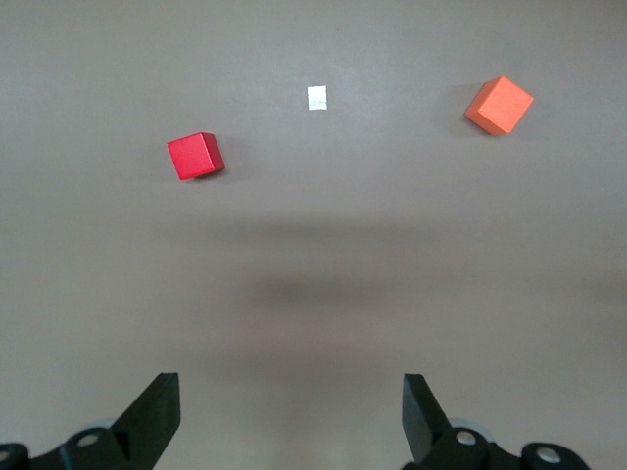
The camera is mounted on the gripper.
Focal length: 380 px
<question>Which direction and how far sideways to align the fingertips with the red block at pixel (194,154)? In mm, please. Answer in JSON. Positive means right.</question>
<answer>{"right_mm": -144}</answer>
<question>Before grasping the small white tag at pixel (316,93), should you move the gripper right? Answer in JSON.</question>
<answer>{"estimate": true}</answer>
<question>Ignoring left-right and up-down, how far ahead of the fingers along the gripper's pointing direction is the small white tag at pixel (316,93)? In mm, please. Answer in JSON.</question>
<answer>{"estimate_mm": 358}</answer>
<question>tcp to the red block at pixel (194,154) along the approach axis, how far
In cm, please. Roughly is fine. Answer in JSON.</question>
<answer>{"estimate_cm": 33}</answer>
